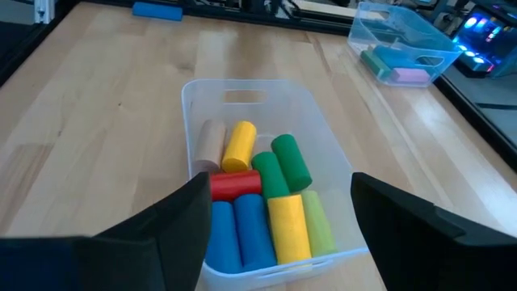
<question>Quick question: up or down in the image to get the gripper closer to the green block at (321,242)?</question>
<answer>down</answer>
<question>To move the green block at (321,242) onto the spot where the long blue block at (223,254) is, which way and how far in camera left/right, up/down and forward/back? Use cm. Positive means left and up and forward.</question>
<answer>(8.4, -0.2, -2.0)</answer>
